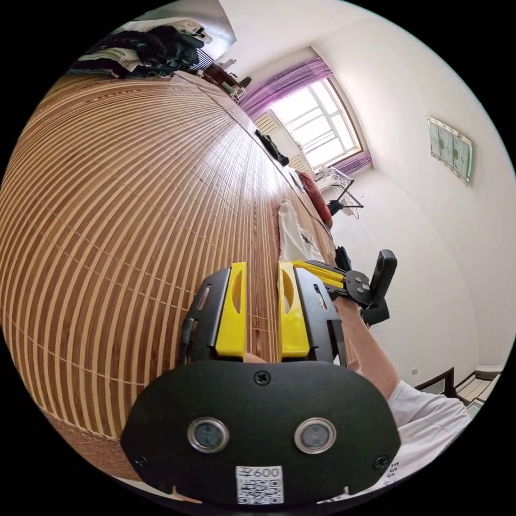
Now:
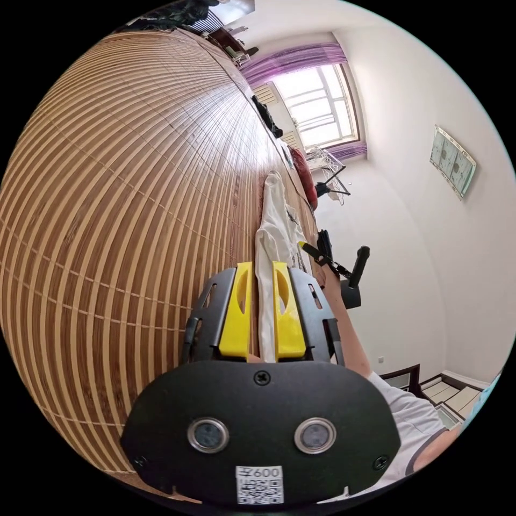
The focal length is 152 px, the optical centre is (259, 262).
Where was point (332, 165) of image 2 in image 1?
[341, 181]
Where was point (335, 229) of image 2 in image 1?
[354, 245]
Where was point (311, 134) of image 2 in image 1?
[316, 154]
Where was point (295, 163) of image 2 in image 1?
[305, 186]
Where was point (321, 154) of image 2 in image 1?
[329, 172]
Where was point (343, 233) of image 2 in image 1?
[363, 247]
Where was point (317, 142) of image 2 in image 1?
[324, 161]
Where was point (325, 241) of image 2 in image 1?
[343, 257]
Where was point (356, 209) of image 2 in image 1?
[372, 220]
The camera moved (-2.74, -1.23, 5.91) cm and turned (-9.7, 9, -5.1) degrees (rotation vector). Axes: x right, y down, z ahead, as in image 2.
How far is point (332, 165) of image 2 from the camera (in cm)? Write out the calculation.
Same point in image 1: (341, 181)
Lens distortion: too large to triangulate
Estimated depth ≈ 277.1 cm
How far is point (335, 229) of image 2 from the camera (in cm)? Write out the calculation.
Same point in image 1: (354, 245)
Lens distortion: too large to triangulate
Estimated depth ≈ 339.1 cm
